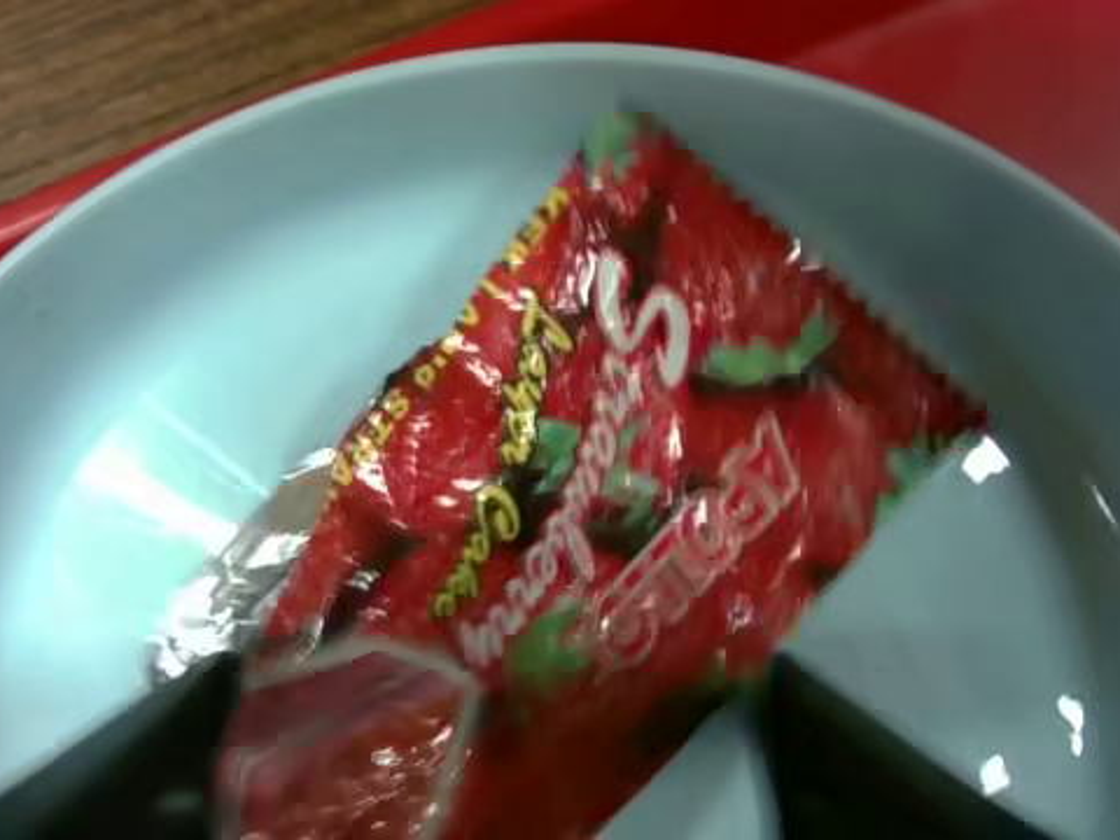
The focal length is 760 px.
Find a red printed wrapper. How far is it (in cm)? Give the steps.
Location: (628, 463)
Edge pixels: (407, 367), (753, 677)
Size in pixels = √((753 - 407)² + (677 - 367)²) = 465 px
Real size ≈ 5.4 cm
Distance = focal length × real size / size in pixels = 760 × 5.4 / 465 = 8.8 cm
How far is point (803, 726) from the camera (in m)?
0.079
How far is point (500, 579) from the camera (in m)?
0.082
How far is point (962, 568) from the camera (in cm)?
9.6
